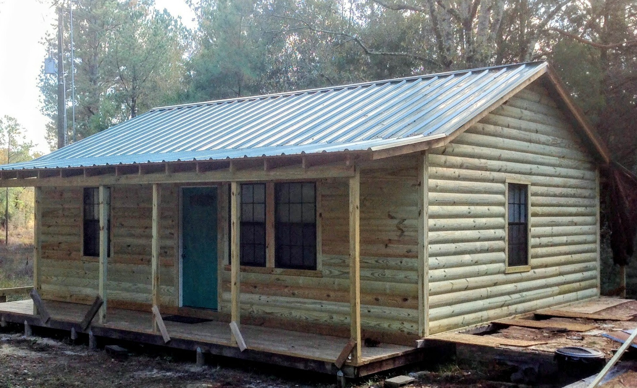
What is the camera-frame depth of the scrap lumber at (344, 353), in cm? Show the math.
Opposite edges: (354, 339), (336, 367)
True span across the view ~ 37.7 cm
Span in the image = sqrt((354 - 336)**2 + (367 - 339)**2) = 33 px
Focal length ~ 670 px
Distance = focal length * true span / span in the image = 670 * 37.7 / 33 = 765.4 cm
